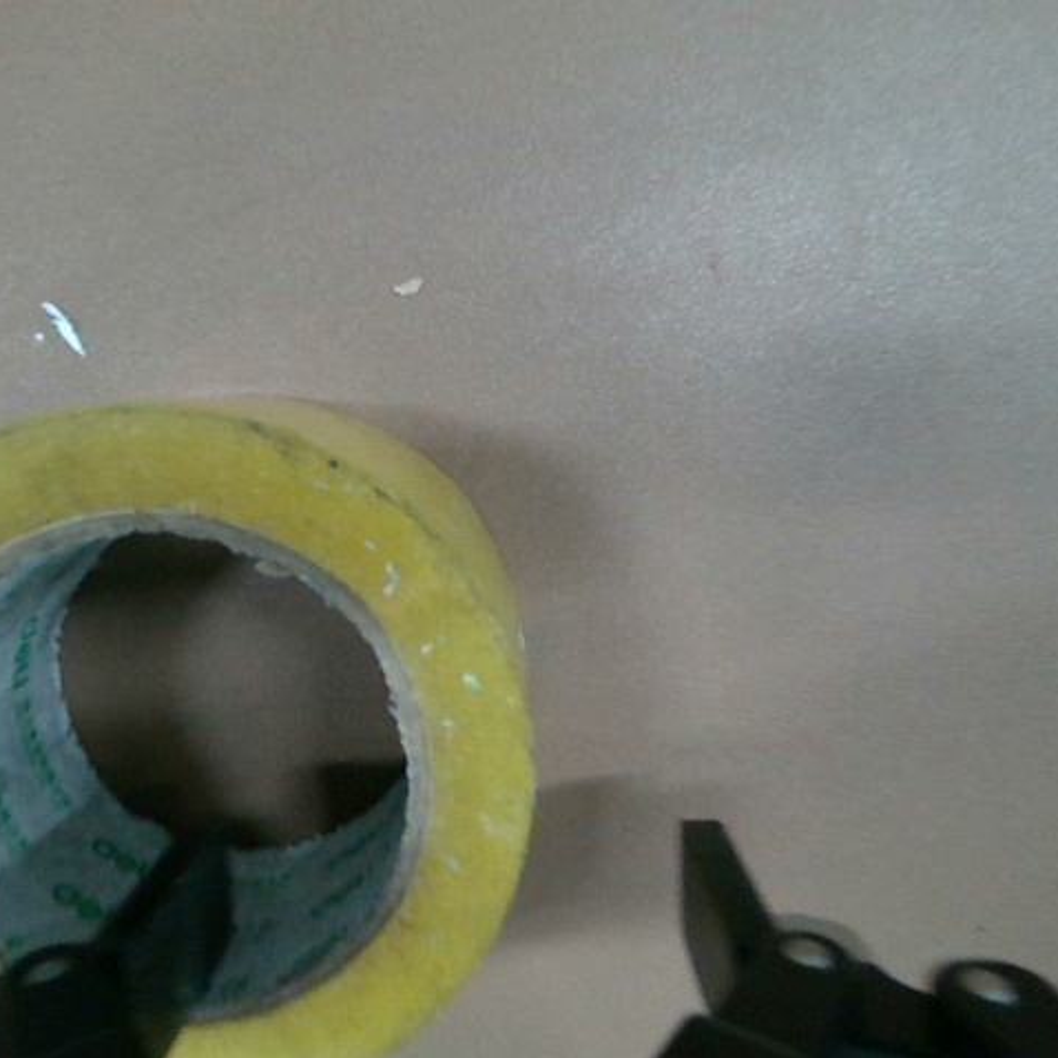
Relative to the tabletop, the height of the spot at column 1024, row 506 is 0.0 cm.
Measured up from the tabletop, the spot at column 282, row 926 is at 2.0 cm.
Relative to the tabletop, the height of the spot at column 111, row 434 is 3.9 cm.
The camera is 15.4 cm above the tabletop.
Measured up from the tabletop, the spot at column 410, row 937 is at 3.7 cm.
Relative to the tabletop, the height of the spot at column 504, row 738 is 3.9 cm.
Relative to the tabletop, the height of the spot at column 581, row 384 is 0.0 cm.
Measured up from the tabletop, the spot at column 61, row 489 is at 3.8 cm.
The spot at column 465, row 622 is 3.9 cm above the tabletop.
